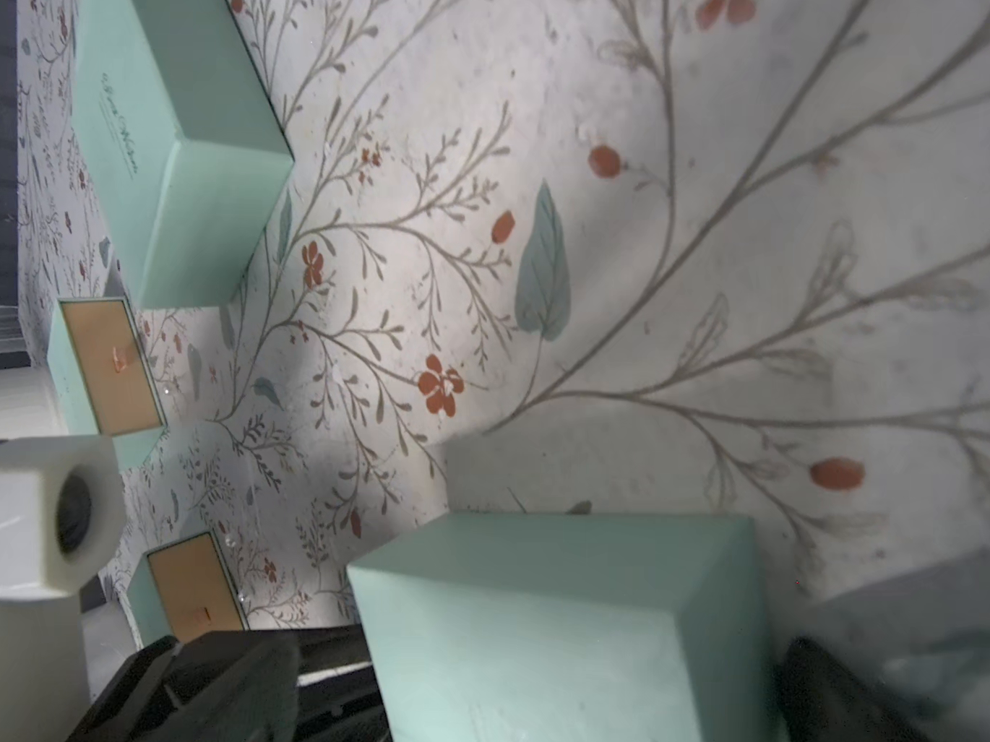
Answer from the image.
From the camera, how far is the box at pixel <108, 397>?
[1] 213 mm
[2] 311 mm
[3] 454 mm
2
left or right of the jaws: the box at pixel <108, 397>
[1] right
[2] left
2
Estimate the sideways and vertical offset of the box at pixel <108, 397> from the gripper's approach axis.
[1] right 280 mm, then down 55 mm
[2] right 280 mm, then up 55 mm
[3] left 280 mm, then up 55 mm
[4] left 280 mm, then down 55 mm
4
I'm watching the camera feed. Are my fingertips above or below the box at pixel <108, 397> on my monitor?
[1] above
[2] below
2
